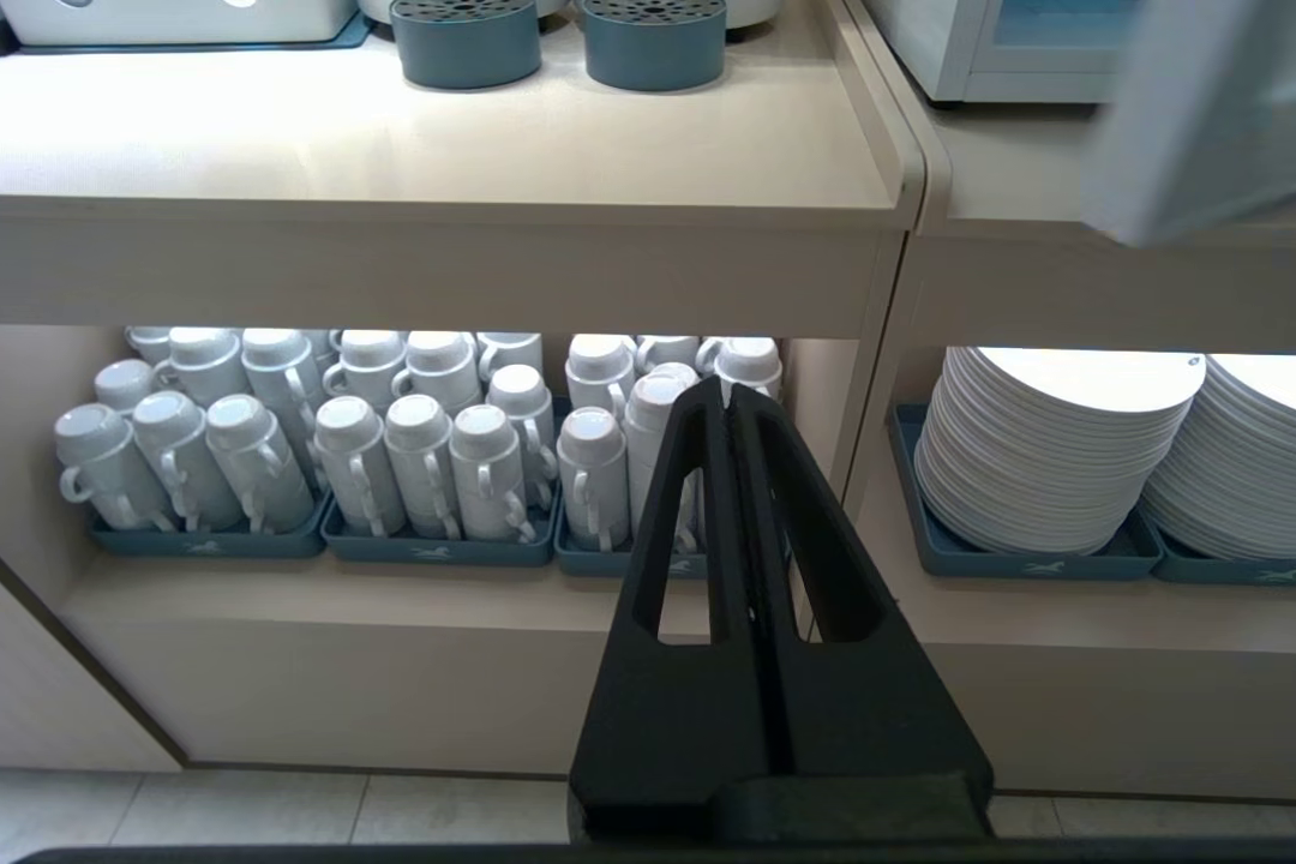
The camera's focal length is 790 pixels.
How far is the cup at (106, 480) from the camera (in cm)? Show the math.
Actual size ~ 14.3 cm
Endpoints: (71, 411), (132, 529)
Apparent size = sqrt((132 - 71)**2 + (529 - 411)**2) = 133 px
Depth = focal length * actual size / apparent size = 790 * 14.3 / 133 = 84.9 cm
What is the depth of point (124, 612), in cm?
87.0
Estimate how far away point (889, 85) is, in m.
0.570
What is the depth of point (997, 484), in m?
0.846
